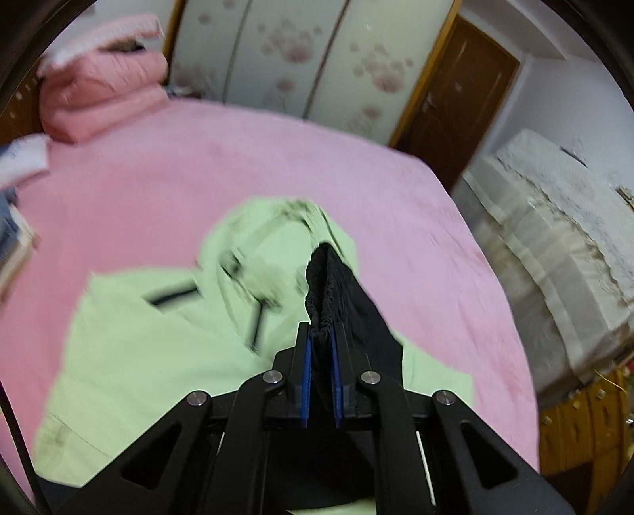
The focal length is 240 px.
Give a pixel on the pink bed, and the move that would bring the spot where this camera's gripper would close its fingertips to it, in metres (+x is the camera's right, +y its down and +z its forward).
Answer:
[277,159], offset (-0.106, -0.336, 0.478)

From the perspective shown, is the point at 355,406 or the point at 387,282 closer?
the point at 355,406

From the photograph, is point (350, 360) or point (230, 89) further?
point (230, 89)

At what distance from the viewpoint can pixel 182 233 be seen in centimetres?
33.7

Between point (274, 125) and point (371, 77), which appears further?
point (371, 77)

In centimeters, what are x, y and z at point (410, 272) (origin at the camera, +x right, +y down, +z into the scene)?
(16.9, 0.1, 43.0)

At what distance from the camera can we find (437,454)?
0.172ft

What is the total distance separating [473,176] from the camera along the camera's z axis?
1.38 m

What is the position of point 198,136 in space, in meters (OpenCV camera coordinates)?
(-0.361, -0.411, 0.607)

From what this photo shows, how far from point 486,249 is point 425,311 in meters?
1.12

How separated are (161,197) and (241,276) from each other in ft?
0.82

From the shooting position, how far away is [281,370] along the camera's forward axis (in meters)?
0.08

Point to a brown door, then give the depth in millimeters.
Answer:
(456, 87), 1561 millimeters

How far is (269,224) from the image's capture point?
0.40 meters

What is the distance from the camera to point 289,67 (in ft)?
4.01

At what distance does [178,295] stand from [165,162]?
0.40 metres

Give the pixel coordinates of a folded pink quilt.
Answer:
[103,95]

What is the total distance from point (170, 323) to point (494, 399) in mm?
456

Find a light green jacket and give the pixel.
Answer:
(135, 357)

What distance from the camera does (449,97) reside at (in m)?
1.65

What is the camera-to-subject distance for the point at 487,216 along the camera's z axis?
3.931ft
